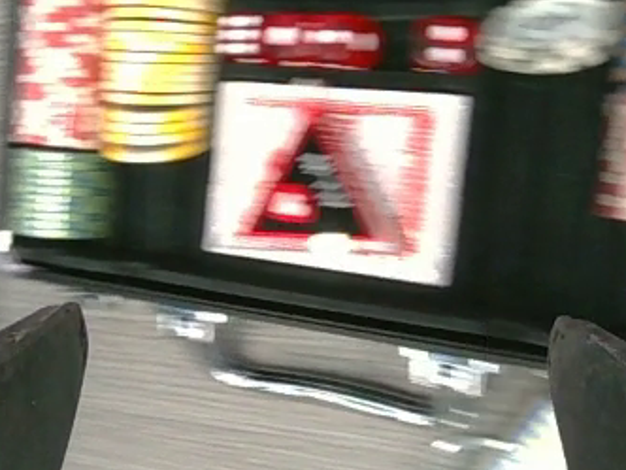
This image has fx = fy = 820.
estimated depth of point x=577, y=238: 265 mm
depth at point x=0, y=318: 395 mm
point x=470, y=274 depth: 278 mm
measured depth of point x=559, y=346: 141 mm
